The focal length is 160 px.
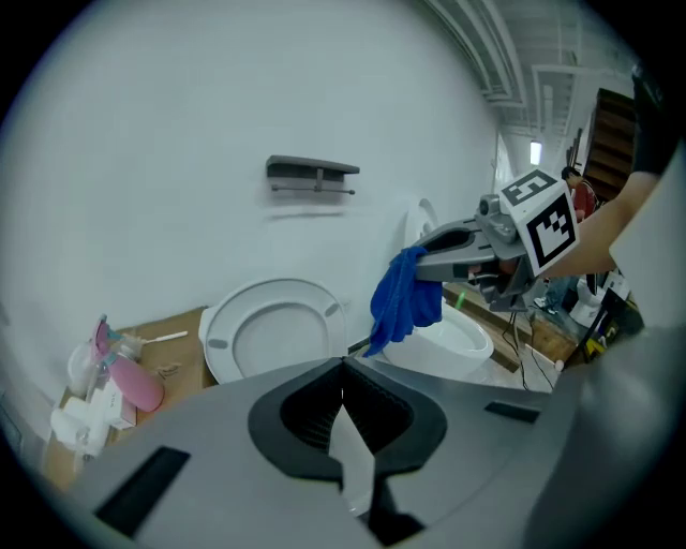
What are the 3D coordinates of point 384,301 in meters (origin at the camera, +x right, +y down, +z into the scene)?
(0.052, 0.031, 0.194)

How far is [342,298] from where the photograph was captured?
0.837 metres

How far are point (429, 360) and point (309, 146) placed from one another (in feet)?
3.702

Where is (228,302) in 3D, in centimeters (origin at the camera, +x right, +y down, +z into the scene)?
(-22.7, 5.3, 28.6)

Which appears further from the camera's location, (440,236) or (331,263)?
(331,263)

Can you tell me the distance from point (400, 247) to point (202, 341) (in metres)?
0.992

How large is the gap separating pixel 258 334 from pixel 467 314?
6.111 feet

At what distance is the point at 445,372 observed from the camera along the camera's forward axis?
2.372 feet

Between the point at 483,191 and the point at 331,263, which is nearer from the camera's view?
the point at 331,263

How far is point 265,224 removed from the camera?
49.6cm

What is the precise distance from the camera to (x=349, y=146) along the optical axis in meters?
0.535

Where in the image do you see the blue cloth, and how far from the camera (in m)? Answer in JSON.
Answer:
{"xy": [406, 300], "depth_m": 0.182}

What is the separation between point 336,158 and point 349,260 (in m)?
0.438

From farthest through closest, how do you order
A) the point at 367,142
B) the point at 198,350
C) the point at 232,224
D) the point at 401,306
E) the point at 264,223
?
the point at 367,142, the point at 264,223, the point at 232,224, the point at 198,350, the point at 401,306

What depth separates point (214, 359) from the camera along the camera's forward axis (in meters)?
0.284

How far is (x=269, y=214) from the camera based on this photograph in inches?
19.33

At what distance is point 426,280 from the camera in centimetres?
18.3

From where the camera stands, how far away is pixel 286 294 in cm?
34.7
